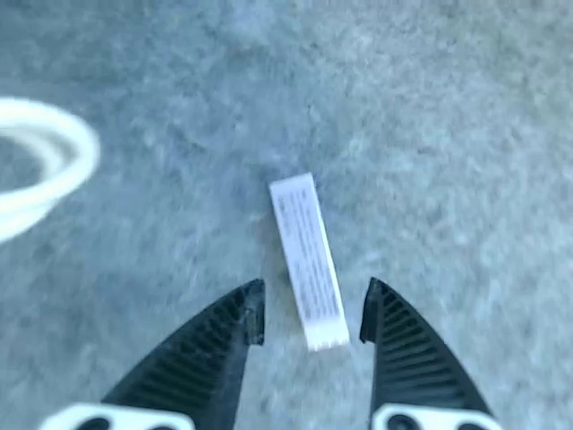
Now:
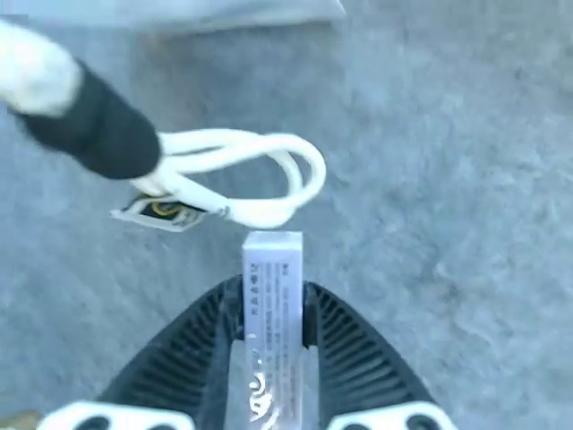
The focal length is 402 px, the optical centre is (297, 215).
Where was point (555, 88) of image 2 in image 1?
[492, 42]
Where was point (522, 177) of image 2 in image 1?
[426, 163]
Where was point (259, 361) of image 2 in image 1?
moved
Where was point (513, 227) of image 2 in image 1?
[404, 225]
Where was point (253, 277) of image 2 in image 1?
moved
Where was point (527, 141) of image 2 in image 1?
[442, 114]
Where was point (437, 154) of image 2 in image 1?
[327, 118]
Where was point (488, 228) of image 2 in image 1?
[374, 225]
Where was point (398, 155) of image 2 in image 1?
[277, 113]
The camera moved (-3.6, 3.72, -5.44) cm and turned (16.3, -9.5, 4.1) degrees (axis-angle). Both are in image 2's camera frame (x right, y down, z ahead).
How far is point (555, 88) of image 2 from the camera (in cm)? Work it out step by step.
In image 1: (492, 42)
Lens distortion: small
Corrected for the turn = (492, 42) rotated by (-16.3, 9.5, -4.1) degrees = (551, 141)
Parallax in y = 141 - 88 = 53 px
Pixels from centre = 141 - 215 = -74 px
Depth = (focal length * move down - pixels from centre * move ahead) / parallax = (402 * 3.72 - (-74) * (-5.44)) / 53 = (1495.44 - 402.56) / 53 = 1092.88 / 53 = 20.6 cm
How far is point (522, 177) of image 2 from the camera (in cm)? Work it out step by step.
In image 1: (426, 163)
Lens distortion: small
Corrected for the turn = (426, 163) rotated by (-16.3, 9.5, -4.1) degrees = (505, 266)
Parallax in y = 266 - 177 = 89 px
Pixels from centre = 266 - 215 = 51 px
Depth = (focal length * move down - pixels from centre * move ahead) / parallax = (402 * 3.72 - 51 * (-5.44)) / 89 = (1495.44 - (-277.44)) / 89 = 1772.88 / 89 = 19.9 cm
